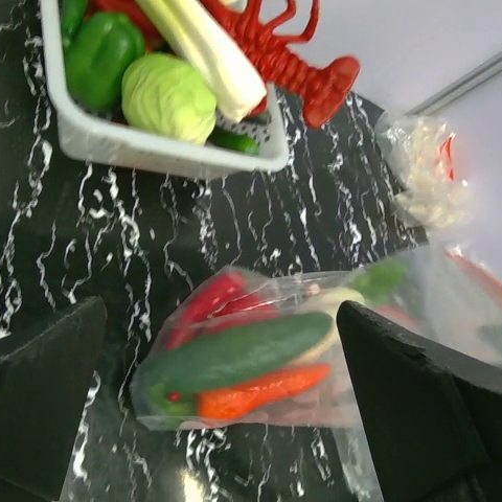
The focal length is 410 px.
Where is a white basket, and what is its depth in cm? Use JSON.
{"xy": [97, 135], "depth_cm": 32.7}
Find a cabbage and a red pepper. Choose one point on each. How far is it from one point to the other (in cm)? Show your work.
Cabbage: pixel (167, 96), depth: about 36.4 cm
Red pepper: pixel (228, 287), depth: about 43.7 cm
Difference in the image plane: about 18.4 cm
Depth difference = 43.7 - 36.4 = 7.3 cm
Straight-line distance = sqrt(difference in the image plane^2 + depth difference^2) = sqrt(18.4^2 + 7.3^2) = 19.8 cm
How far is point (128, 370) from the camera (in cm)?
38.1
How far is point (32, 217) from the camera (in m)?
0.376
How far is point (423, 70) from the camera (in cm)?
84.9
